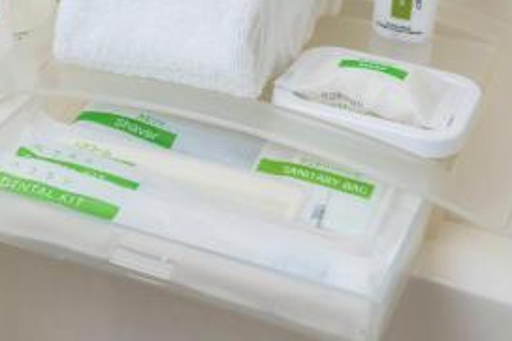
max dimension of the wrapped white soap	3.2 inches
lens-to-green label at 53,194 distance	29.3 inches
